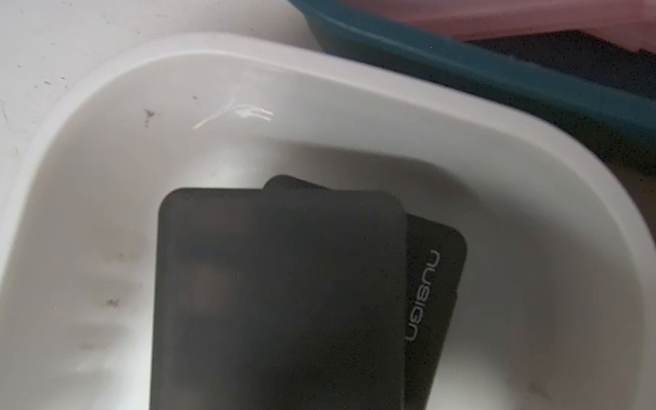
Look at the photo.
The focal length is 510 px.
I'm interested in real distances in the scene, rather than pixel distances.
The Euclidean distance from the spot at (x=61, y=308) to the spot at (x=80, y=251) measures 1.7 centimetres.
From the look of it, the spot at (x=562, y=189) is 12.8 centimetres from the camera.
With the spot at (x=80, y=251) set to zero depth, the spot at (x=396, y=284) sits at -2.6 centimetres.
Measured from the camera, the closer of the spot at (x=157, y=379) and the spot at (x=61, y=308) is the spot at (x=157, y=379).
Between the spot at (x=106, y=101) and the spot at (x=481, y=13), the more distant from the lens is the spot at (x=481, y=13).
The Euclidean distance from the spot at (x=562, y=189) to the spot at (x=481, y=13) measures 6.0 centimetres.
